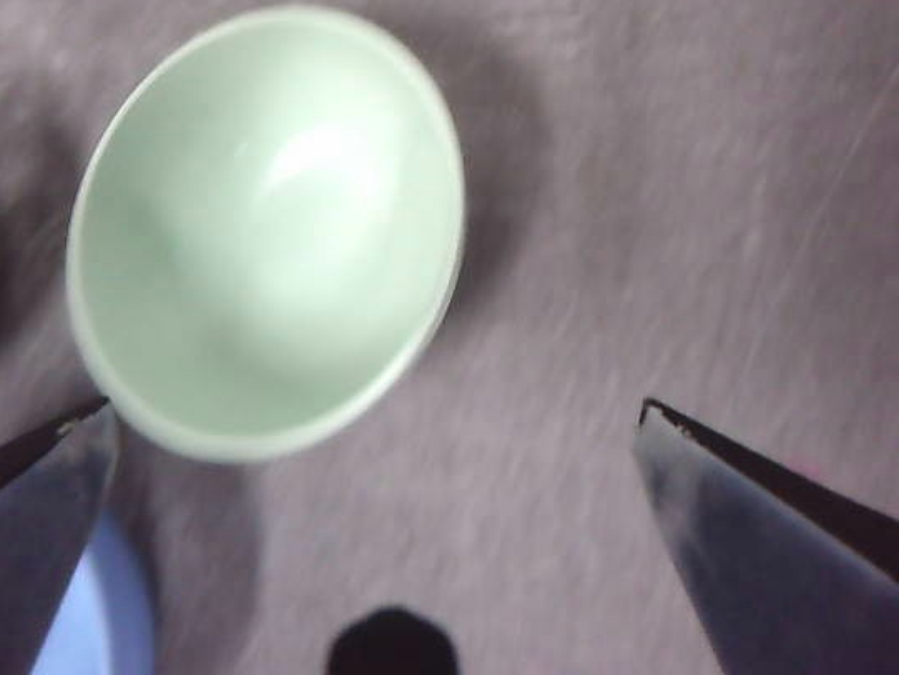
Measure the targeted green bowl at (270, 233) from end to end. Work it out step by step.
Real size ~ 13.9 cm
Endpoints: (106, 393), (426, 74)
Size in the image = sqrt((426 - 106)**2 + (393 - 74)**2) = 452 px
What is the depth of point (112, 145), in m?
0.259
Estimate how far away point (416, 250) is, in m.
0.247
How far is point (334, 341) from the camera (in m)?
0.261
